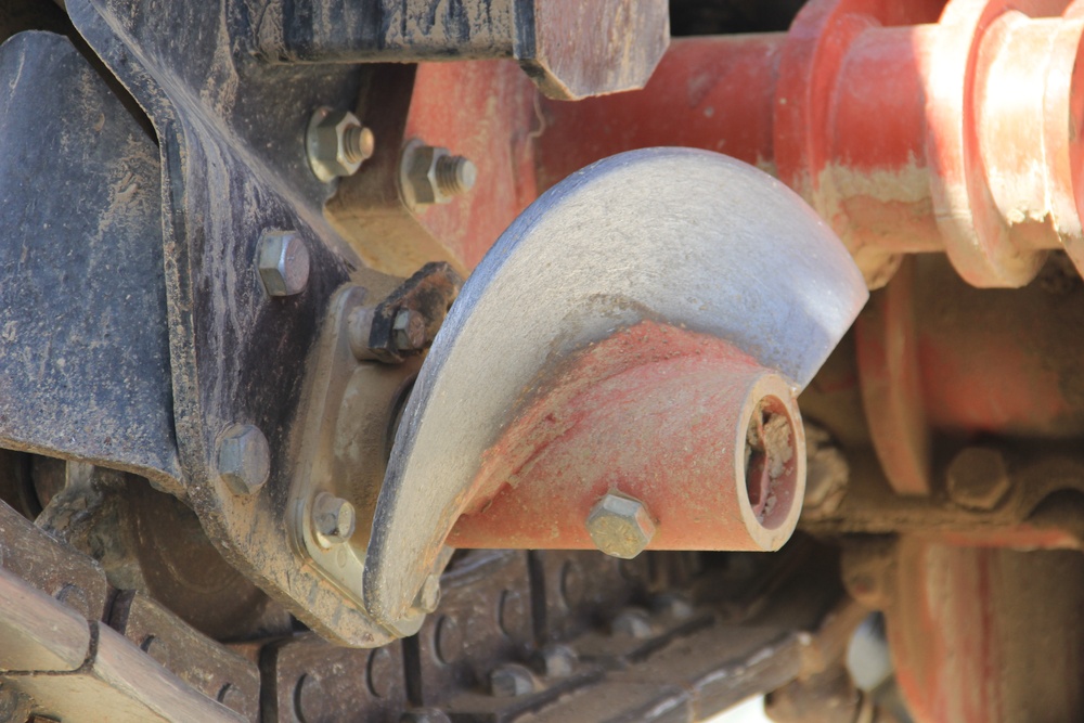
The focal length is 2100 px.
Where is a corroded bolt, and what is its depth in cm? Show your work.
Position in the image: (337, 143)
Edge pixels: (336, 111), (337, 177)
Size in pixels = sqrt((337 - 336)^2 + (177 - 111)^2) = 66 px
Real size: about 2.9 cm
Depth = focal length * real size / size in pixels = 2100 * 2.9 / 66 = 92.3 cm
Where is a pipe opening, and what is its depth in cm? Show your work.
Position in the image: (771, 463)
Edge pixels: (770, 397), (771, 529)
Size in pixels = sqrt((771 - 770)^2 + (529 - 397)^2) = 132 px
Real size: about 5.4 cm
Depth = focal length * real size / size in pixels = 2100 * 5.4 / 132 = 85.9 cm
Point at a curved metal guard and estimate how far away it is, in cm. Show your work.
Position in the image: (563, 331)
Edge pixels: (368, 556), (814, 218)
Size in pixels = sqrt((814 - 368)^2 + (556 - 218)^2) = 560 px
Real size: about 23.2 cm
Depth = focal length * real size / size in pixels = 2100 * 23.2 / 560 = 87.0 cm
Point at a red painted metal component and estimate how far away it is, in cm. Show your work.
Position in the image: (646, 448)
Edge pixels: (477, 477), (799, 425)
Size in pixels = sqrt((799 - 477)^2 + (477 - 425)^2) = 326 px
Real size: about 13.4 cm
Depth = focal length * real size / size in pixels = 2100 * 13.4 / 326 = 86.3 cm
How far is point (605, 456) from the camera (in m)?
0.863
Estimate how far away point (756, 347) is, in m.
0.910
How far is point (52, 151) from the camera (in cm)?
82.7
